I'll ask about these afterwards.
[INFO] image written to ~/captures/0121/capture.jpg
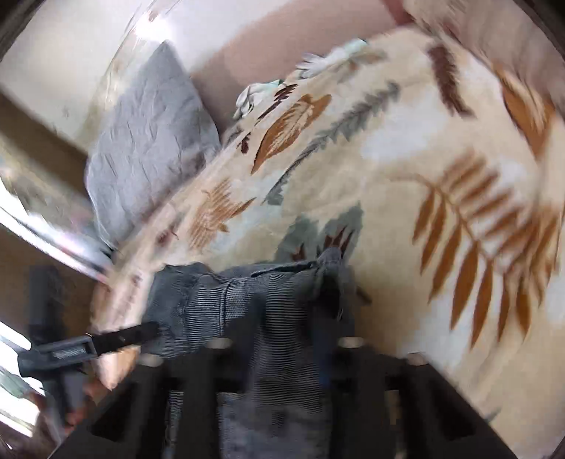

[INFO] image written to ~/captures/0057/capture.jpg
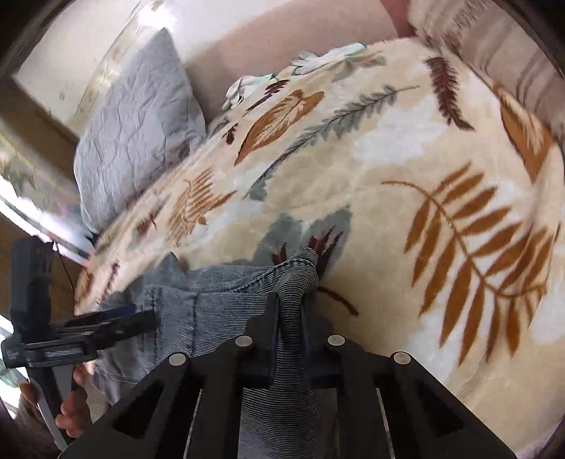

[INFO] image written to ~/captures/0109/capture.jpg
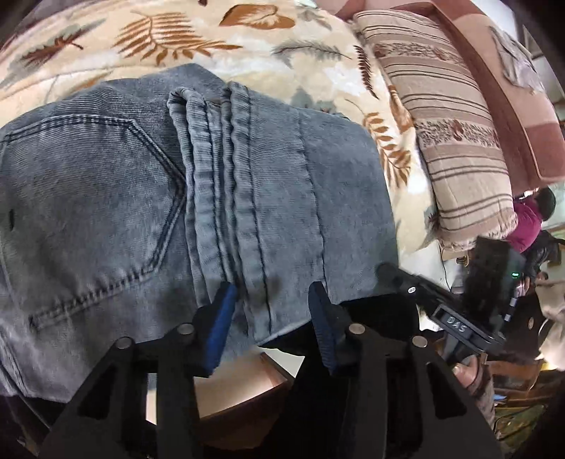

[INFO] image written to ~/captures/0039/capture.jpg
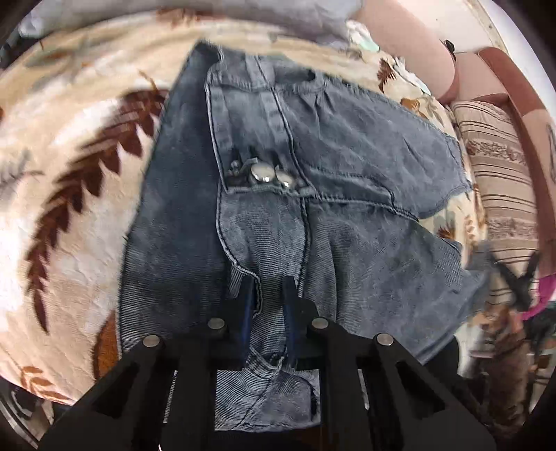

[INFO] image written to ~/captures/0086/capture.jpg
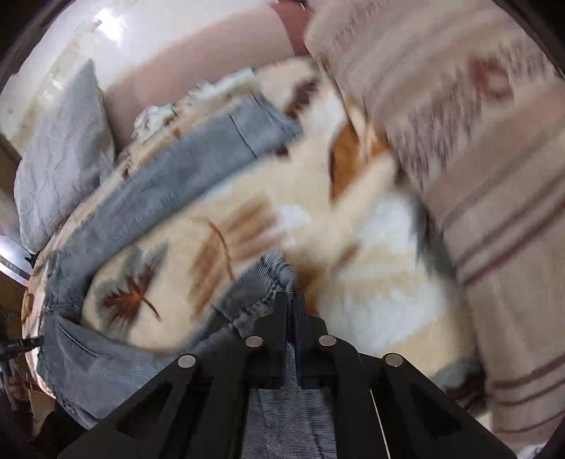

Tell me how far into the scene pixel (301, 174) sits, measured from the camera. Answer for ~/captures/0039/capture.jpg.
16.6 cm.
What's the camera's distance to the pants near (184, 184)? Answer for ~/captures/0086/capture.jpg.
24.9 cm.
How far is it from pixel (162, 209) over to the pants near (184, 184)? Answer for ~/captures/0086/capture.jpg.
4.4 cm.
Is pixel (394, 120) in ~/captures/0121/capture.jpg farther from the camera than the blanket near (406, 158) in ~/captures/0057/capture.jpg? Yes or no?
Yes.
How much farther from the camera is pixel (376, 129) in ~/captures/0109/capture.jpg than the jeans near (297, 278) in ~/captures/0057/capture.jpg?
17.5 cm.
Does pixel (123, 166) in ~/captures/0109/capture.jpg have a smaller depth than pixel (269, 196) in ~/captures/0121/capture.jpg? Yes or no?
Yes.
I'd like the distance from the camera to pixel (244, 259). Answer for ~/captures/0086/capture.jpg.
18.4 cm.
